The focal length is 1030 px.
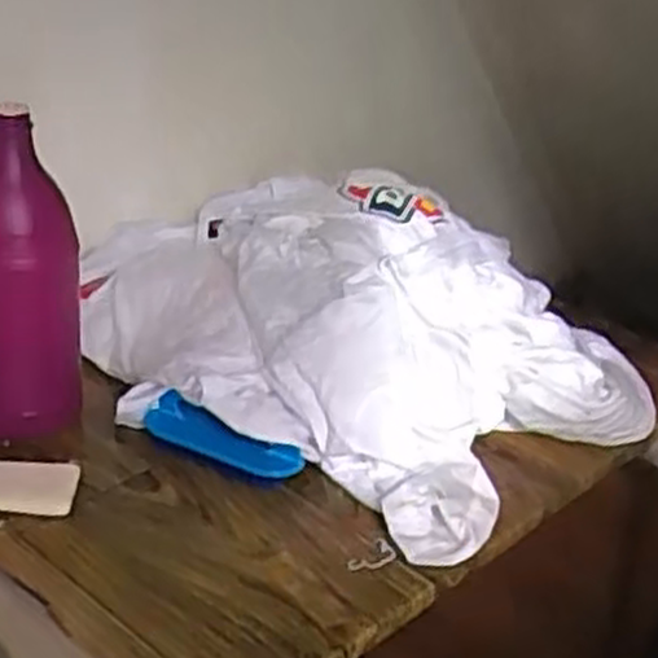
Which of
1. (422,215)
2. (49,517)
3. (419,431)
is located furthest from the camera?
(422,215)

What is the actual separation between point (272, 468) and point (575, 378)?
27.0 centimetres

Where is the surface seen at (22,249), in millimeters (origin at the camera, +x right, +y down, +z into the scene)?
(-213, -55, 728)

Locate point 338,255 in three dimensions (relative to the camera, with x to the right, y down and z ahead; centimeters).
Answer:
(0.8, -5.9, 83.9)

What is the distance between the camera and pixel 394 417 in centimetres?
77.5

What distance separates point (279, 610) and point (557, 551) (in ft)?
2.00

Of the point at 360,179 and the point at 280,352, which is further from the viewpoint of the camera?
the point at 360,179

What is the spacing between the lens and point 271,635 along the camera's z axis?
64.2cm

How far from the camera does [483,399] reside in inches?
33.39

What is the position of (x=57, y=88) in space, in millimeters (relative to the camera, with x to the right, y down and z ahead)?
(-346, -307, 1343)

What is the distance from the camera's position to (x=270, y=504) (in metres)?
0.76

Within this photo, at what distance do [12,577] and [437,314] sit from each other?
37.7 centimetres

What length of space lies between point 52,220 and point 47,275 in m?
0.04

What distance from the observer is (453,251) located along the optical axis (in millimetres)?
880

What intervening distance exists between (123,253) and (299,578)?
437 mm

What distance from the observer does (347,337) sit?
78.2 cm

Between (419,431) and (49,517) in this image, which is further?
(419,431)

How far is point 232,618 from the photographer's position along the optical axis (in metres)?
0.66

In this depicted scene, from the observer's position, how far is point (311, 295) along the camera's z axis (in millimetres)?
805

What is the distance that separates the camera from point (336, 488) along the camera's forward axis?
0.78 metres

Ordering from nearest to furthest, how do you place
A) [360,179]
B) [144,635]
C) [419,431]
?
[144,635] < [419,431] < [360,179]

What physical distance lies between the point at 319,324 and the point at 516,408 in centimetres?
18.7
